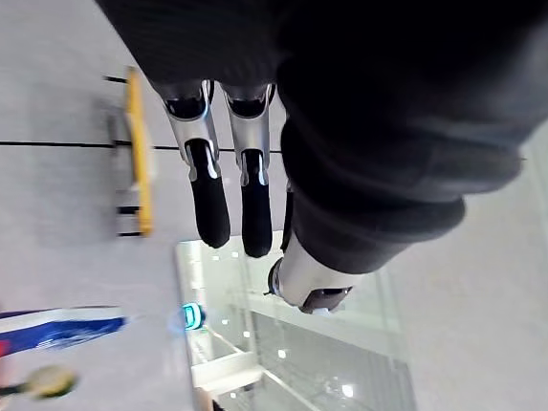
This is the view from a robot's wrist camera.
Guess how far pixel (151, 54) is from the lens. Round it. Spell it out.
seven centimetres
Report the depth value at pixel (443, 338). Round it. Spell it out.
eighty-nine centimetres
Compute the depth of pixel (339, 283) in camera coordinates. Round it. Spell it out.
sixteen centimetres
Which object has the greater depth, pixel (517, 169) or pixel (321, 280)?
pixel (321, 280)
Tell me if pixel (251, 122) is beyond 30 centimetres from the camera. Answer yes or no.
no
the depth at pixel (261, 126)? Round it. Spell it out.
thirteen centimetres
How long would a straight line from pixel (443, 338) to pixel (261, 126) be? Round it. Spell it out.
one hundred four centimetres
